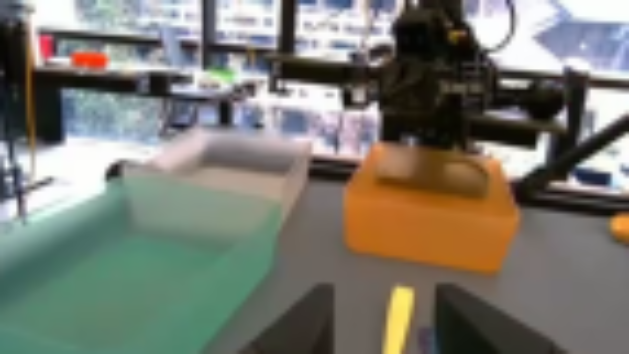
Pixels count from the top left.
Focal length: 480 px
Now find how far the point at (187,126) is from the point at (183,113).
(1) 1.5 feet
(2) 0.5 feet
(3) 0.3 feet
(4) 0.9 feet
3
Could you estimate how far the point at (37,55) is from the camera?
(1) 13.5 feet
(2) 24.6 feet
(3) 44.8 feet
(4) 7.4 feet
4
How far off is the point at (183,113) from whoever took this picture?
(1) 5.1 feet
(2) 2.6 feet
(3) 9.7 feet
3
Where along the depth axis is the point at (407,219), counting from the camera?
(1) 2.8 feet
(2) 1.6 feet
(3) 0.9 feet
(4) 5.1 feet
2
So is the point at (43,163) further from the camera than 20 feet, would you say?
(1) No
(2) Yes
1
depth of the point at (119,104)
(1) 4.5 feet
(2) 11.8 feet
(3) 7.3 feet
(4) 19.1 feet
2
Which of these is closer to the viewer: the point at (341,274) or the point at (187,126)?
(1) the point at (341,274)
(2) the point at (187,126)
1
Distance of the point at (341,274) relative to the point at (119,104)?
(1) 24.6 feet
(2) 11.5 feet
2
